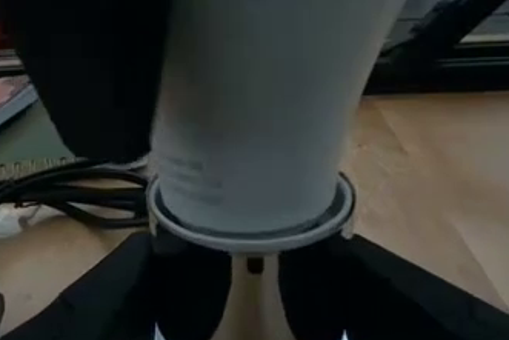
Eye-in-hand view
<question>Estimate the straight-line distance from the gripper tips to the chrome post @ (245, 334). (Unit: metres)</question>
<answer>My estimate: 0.024 metres.</answer>
